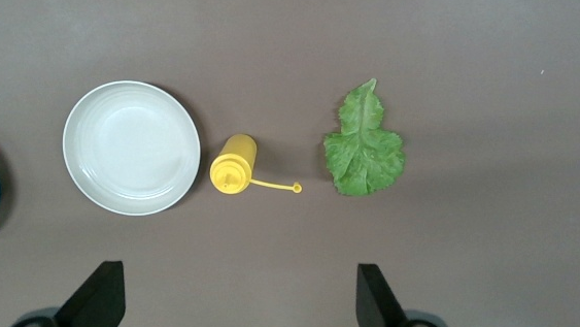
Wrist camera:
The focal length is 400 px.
In a pixel editor, which arrow, left or right, would you hold to drag a marker placed on the lettuce leaf over to the yellow squeeze bottle at (232, 167)?
Left.
Relative to the gripper in the camera image, which side does the lettuce leaf leave unoccupied, right or left?
Left.
